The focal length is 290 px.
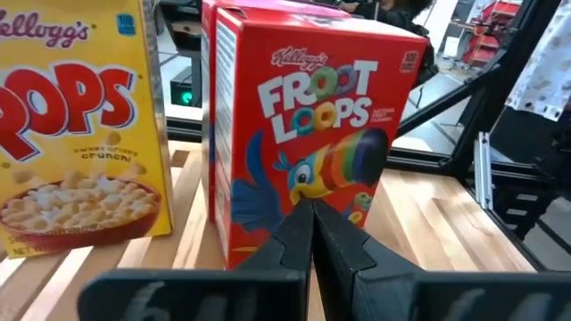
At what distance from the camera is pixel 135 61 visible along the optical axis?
0.117 meters

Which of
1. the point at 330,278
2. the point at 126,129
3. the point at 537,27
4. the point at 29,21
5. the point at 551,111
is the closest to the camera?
the point at 330,278

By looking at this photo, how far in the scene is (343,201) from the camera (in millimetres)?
136

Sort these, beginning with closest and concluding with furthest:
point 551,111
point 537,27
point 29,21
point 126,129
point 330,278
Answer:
point 330,278 < point 29,21 < point 126,129 < point 537,27 < point 551,111

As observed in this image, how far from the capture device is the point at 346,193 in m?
0.134

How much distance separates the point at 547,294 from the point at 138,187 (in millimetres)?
150

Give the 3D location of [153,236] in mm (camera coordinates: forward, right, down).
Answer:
(162, -76, 42)

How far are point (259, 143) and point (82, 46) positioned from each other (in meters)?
0.078

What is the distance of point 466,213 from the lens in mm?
521

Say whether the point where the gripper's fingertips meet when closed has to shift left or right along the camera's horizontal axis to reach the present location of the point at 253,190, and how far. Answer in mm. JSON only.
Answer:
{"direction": "left", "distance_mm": 24}

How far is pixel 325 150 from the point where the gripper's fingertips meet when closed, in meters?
0.026

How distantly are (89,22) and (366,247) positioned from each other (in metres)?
0.124

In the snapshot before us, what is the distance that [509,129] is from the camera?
9.121 ft

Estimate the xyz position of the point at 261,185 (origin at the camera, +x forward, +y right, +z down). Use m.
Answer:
(0.116, -0.010, 0.009)

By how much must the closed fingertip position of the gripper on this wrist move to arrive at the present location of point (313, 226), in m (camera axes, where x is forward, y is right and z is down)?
(-0.026, -0.003, -0.001)

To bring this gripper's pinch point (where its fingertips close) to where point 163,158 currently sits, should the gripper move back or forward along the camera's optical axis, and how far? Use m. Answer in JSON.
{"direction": "forward", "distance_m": 0.034}

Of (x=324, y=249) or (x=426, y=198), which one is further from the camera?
(x=426, y=198)

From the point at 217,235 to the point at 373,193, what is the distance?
0.091 metres

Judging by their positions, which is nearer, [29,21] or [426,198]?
[29,21]

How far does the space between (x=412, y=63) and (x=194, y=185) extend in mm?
162

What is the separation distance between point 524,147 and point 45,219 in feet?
10.461

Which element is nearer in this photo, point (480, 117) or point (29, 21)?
point (29, 21)

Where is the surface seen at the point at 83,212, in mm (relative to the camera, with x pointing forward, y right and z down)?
(138, -98, 24)

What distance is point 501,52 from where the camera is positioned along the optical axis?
0.505 meters

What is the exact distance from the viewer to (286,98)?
0.100 meters

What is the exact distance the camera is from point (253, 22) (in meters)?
0.086

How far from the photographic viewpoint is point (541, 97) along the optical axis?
8.630ft
